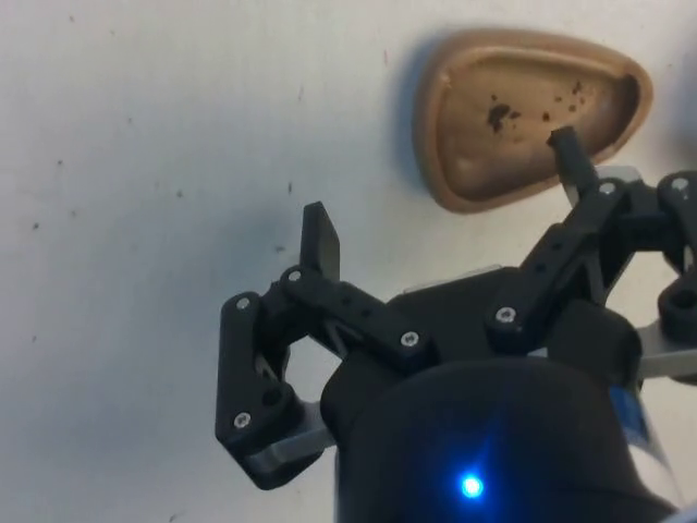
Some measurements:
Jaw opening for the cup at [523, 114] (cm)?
7.0
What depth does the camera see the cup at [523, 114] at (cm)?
27.7
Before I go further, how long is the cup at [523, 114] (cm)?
9.8
